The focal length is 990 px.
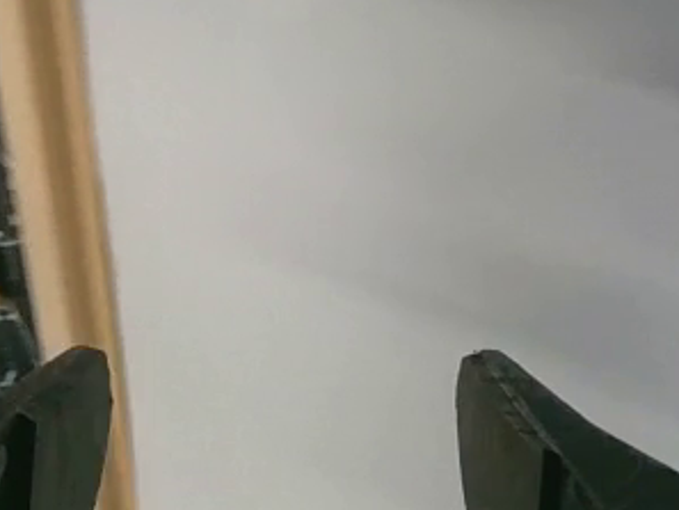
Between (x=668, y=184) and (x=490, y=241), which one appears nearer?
(x=668, y=184)

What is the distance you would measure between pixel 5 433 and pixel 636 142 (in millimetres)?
149

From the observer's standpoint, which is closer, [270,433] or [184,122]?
[184,122]

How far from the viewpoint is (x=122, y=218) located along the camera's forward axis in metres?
0.305

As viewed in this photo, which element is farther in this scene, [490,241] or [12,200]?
[12,200]

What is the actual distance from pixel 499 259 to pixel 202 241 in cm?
9.4

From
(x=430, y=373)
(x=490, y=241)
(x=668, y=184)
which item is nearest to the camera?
(x=668, y=184)

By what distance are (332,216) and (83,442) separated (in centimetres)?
13.6

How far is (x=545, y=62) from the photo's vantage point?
21.1 centimetres

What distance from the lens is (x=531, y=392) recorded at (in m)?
0.120

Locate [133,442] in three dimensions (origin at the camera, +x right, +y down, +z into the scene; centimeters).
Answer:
(-7.1, 6.5, 34.3)

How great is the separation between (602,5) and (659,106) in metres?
0.024

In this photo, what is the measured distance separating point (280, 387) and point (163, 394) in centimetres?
5.4

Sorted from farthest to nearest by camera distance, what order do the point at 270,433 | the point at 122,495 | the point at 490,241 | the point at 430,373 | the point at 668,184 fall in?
the point at 122,495 > the point at 270,433 > the point at 430,373 > the point at 490,241 > the point at 668,184

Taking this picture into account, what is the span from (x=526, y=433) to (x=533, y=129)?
0.415ft

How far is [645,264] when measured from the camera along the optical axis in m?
0.220

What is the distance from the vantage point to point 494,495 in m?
0.118

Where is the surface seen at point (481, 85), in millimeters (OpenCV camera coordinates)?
(31, -38, 221)

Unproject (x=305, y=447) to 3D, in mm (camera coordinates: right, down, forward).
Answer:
(-11, 60, 309)

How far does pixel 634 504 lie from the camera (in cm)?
8.5

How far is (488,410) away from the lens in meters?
0.122

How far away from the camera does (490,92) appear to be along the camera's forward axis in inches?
8.68

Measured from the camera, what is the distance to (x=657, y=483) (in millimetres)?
91
